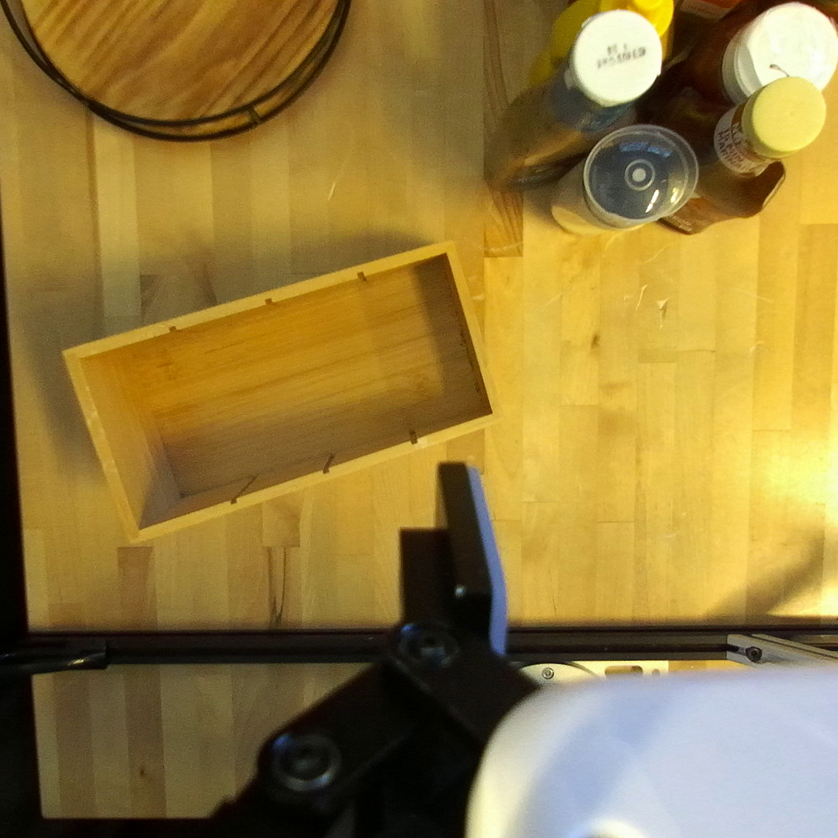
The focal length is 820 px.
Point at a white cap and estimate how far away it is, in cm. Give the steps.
Position in the image: (618, 45)
Endpoints: (569, 58), (662, 58)
Size in the image = 662 − 569 = 93 px
True size ≈ 4.2 cm
Depth = focal length × true size ÷ size in the image = 820 × 4.2 ÷ 93 = 37.0 cm
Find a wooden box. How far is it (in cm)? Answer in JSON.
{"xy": [282, 388], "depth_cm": 60.2}
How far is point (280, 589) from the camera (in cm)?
63.0
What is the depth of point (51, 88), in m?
0.588
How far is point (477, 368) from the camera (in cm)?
55.5
